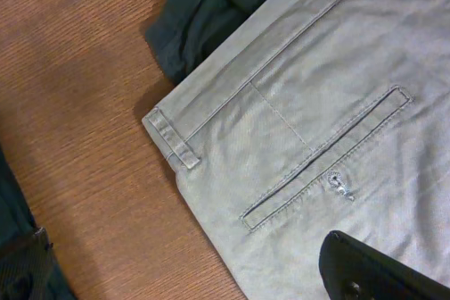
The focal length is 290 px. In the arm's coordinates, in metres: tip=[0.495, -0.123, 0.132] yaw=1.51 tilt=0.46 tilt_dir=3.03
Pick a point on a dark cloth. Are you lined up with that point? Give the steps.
Dark cloth: pixel (210, 4)
Spot straight below the gripper: (181, 189)
Gap right in the picture ≈ 0.020 m
Gap up in the picture ≈ 0.142 m
Picture right, in the arm's axes = (cos(yaw), sin(yaw)) = (cos(1.51), sin(1.51)) = (0.061, 0.998)
Picture up, in the arm's axes = (-sin(yaw), cos(yaw)) = (-0.998, 0.061)
Move = gap right * picture right + gap up * picture up = 0.020 * (0.061, 0.998) + 0.142 * (-0.998, 0.061) = (-0.140, 0.029) m
New position = tip + move = (0.495, -0.123) + (-0.140, 0.029) = (0.355, -0.094) m
Distance to move = sqrt((-0.140)^2 + 0.029^2) = 0.143 m
Lined up (within 0.02 m)? 0.143 >= 0.02, so no
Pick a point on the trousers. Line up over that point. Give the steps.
Trousers: pixel (311, 130)
Spot straight below the gripper: (181, 189)
Gap right in the picture ≈ 0.091 m
Gap up in the picture ≈ 0.044 m
Picture right, in the arm's axes = (cos(yaw), sin(yaw)) = (cos(1.51), sin(1.51)) = (0.061, 0.998)
Picture up, in the arm's axes = (-sin(yaw), cos(yaw)) = (-0.998, 0.061)
Move = gap right * picture right + gap up * picture up = 0.091 * (0.061, 0.998) + 0.044 * (-0.998, 0.061) = (-0.038, 0.094) m
New position = tip + move = (0.495, -0.123) + (-0.038, 0.094) = (0.457, -0.029) m
Distance to move = sqrt((-0.038)^2 + 0.094^2) = 0.101 m
Lined up before the move (within 0.02 m)? 0.101 >= 0.02, so no
